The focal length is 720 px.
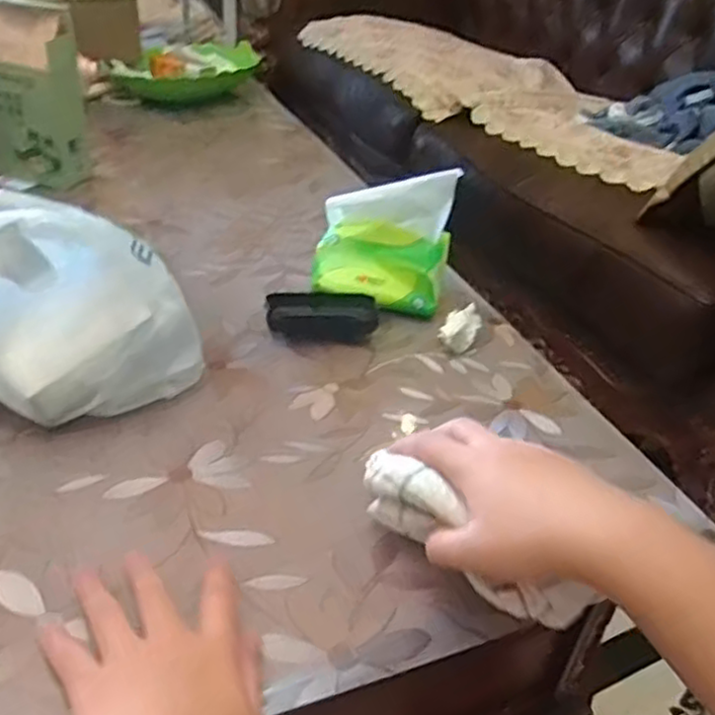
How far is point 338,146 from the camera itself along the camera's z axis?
2.110 meters

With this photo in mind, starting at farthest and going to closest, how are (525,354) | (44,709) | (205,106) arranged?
(205,106), (525,354), (44,709)

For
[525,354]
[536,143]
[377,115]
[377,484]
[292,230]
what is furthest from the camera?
[377,115]

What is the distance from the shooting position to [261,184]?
1.006 meters

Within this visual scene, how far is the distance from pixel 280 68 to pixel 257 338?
191.9cm

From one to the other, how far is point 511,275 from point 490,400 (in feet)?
2.664

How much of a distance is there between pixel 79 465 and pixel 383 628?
262 mm

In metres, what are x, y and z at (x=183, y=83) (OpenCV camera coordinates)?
(-0.302, -0.474, 1.254)

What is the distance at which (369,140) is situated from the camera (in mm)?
1886

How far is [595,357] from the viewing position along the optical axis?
1.265m

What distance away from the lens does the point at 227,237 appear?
0.870 metres

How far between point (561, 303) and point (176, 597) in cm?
102.0

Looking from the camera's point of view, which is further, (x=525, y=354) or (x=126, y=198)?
(x=126, y=198)

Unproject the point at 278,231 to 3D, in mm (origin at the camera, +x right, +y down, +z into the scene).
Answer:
(-99, -156, 896)

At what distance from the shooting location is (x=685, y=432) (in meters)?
1.173

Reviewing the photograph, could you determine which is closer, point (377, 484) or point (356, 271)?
point (377, 484)

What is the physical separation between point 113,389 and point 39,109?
0.493 meters

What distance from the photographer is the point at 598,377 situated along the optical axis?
1.277m

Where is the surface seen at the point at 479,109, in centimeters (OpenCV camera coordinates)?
(26.3, -53.6, 156.4)

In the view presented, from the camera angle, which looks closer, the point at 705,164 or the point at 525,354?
the point at 525,354

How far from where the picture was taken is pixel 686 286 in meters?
1.080

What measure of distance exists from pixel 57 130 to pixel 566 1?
1.719m

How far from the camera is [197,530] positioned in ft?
1.639
